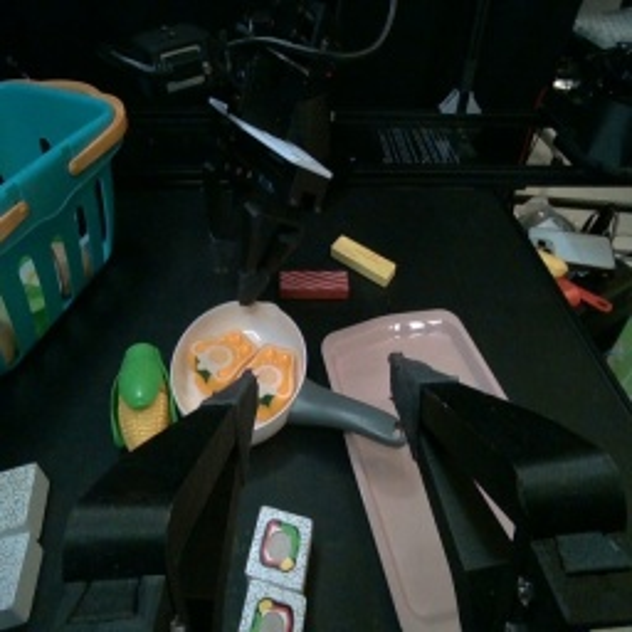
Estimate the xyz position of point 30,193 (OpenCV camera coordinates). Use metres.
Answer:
(-0.233, -0.077, 0.312)

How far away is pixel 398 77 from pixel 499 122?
0.678ft

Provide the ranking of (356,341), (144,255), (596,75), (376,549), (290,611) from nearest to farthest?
(290,611), (376,549), (356,341), (144,255), (596,75)

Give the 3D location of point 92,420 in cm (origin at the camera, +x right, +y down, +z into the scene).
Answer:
(-19.9, 6.7, 34.0)

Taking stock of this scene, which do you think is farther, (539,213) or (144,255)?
(539,213)

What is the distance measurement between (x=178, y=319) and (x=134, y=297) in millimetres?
62

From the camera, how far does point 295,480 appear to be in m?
0.31

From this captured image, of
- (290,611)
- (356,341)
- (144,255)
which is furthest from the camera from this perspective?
(144,255)

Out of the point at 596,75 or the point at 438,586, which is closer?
the point at 438,586

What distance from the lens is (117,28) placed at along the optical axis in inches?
26.39

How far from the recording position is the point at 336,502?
0.30m

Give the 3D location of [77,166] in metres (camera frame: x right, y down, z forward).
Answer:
(-0.219, -0.105, 0.350)

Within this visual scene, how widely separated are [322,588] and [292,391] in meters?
0.12

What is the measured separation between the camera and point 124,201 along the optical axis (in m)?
0.55

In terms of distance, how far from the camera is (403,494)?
303 mm

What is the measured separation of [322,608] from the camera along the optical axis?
10.23 inches

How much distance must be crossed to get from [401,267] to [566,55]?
22.67 inches

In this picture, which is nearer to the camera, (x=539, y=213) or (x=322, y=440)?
(x=322, y=440)

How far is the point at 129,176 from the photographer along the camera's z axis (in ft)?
1.90

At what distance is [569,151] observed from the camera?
0.64m

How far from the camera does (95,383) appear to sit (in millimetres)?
364

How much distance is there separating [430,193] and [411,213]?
0.06m

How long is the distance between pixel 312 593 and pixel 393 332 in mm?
211
